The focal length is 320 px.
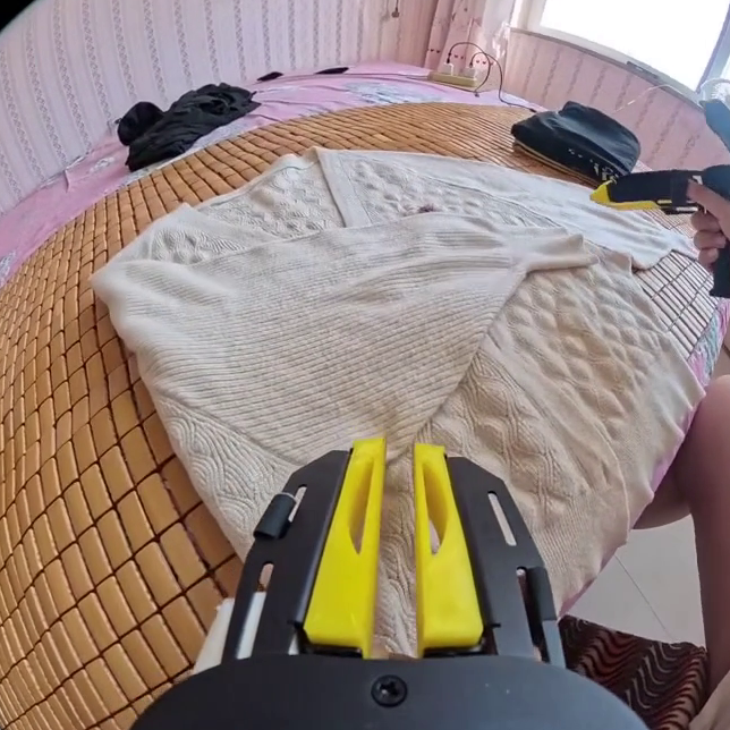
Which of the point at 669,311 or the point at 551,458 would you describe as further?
the point at 669,311

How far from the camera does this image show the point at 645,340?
8.72 inches

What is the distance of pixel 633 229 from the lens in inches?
14.36

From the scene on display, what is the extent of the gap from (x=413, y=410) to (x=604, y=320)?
0.652ft

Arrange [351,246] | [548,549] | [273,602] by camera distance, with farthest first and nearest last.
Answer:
[351,246] > [548,549] > [273,602]

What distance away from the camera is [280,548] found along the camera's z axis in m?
0.071

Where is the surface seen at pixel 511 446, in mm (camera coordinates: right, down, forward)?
(83, 44, 164)

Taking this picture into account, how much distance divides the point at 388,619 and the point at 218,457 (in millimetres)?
127

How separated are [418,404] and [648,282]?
1.153 ft

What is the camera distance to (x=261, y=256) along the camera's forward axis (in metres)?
0.276

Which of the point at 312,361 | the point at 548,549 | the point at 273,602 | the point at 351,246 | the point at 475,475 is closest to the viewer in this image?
the point at 273,602

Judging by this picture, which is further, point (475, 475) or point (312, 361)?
point (312, 361)

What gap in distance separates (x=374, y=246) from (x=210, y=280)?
0.142 m

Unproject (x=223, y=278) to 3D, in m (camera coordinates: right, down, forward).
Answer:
(-0.120, -0.077, 0.261)

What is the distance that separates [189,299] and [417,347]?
18.7 cm

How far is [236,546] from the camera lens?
5.50 inches

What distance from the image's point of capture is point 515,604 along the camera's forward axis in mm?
51

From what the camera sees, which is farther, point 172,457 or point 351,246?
point 351,246

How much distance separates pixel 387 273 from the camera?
0.826 ft

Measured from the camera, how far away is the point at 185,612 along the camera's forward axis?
12.5 cm

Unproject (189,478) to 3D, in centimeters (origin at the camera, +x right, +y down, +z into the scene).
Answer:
(-10.7, 6.2, 16.9)

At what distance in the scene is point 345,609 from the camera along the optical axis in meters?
0.055

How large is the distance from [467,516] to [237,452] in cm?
13.7
